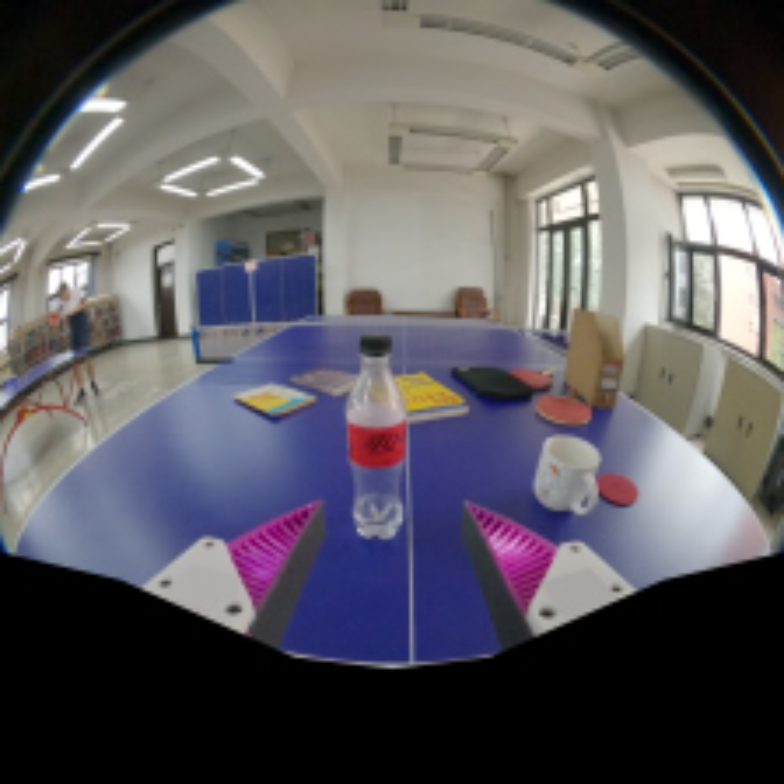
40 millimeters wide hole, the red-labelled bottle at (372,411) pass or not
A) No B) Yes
A
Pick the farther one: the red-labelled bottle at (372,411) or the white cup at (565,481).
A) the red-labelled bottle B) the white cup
B
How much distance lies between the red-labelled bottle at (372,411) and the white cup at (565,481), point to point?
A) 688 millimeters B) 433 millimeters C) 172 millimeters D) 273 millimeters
D
